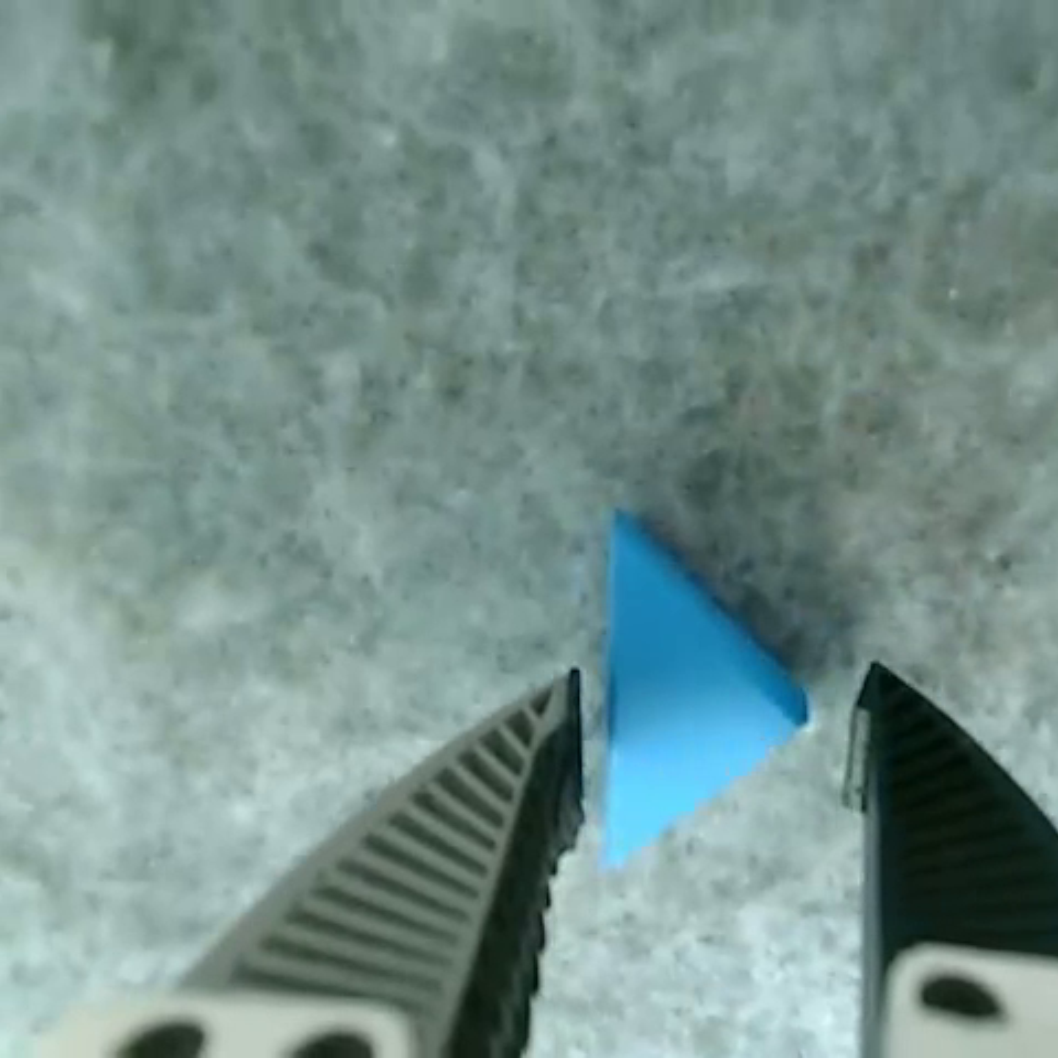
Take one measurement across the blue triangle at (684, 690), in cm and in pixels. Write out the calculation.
Physical size ≈ 2.4 cm
Endpoints: (609, 689), (803, 693)
Apparent size = √((803 - 609)² + (693 - 689)²) = 194 px
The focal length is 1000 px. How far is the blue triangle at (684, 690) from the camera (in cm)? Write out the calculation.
Distance = focal length · physical size / apparent size = 1000 · 2.4 / 194 = 12.4 cm
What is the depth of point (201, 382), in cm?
11.0
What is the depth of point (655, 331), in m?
0.111
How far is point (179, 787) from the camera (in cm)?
12.9
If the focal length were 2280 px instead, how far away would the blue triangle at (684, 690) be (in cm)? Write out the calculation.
Distance = focal length · physical size / apparent size = 2280 · 2.4 / 194 = 28.2 cm
